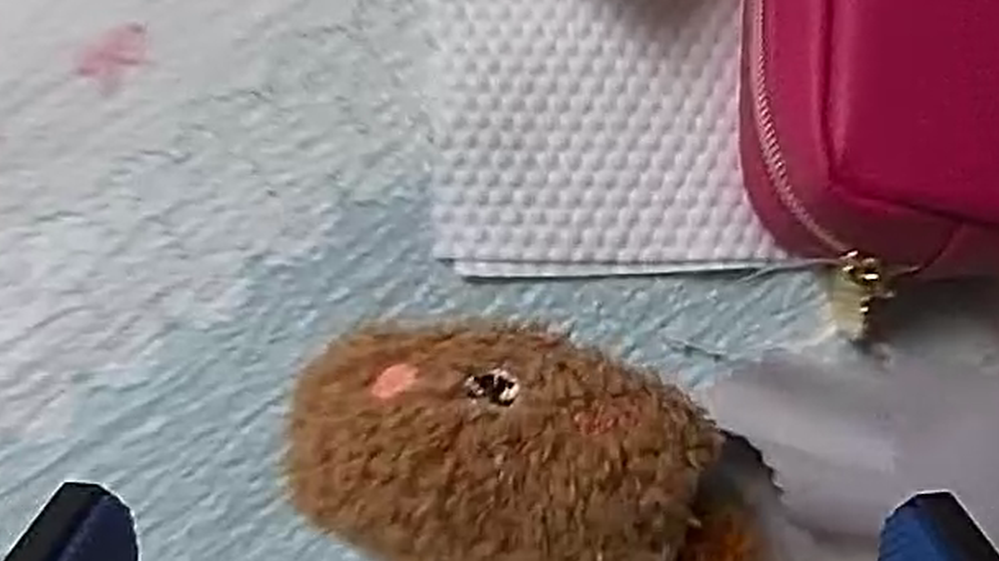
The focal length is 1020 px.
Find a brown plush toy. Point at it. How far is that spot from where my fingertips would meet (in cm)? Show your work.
Where the fingertips would meet: at (508, 493), depth ≈ 13.1 cm
Brown plush toy: at (514, 463), depth ≈ 13.8 cm
Forward = object depth − fingertip depth = 13.8 − 13.1 = 0.7 cm
Right of the fingertips ≈ 0.1 cm
Down from the fingertips ≈ -0.2 cm
Distance = √(forward² + right² + down²) = √(0.7² + 0.1² + (-0.2)²) = 0.7 cm
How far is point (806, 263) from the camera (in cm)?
19.0
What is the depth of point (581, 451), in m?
0.140
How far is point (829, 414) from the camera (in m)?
0.183
